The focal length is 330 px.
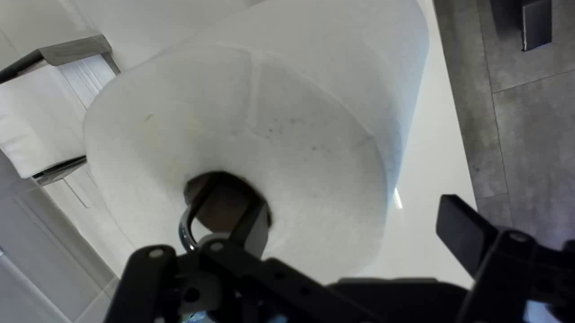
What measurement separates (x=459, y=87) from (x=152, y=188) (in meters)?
1.26

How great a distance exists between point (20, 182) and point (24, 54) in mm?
205

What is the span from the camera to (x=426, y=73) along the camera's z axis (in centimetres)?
40.8

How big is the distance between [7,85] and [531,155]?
1518 mm

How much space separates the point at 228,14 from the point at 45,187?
356 mm

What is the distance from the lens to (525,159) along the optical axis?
49.41 inches

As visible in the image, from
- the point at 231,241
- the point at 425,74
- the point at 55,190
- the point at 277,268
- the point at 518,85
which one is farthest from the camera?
the point at 518,85

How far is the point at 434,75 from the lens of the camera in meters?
0.41

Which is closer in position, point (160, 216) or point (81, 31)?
point (160, 216)

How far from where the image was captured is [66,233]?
1.729 feet

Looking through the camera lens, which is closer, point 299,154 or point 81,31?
point 299,154

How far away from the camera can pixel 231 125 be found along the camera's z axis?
0.14 metres

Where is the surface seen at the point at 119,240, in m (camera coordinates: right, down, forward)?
(-0.263, 0.118, 0.508)

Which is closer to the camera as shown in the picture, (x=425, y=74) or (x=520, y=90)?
(x=425, y=74)

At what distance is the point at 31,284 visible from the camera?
0.47m

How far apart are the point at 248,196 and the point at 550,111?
1.39 metres

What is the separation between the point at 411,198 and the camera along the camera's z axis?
19.66 inches

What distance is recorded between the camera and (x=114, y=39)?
18.73 inches

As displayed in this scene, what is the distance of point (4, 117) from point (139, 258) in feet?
1.64

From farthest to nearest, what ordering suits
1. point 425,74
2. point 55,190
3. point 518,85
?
1. point 518,85
2. point 55,190
3. point 425,74

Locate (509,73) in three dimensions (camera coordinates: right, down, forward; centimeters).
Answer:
(75.2, -30.9, 113.1)

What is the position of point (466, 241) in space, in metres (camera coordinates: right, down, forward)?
(0.073, 0.032, 0.136)

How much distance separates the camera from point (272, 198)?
15.3 cm
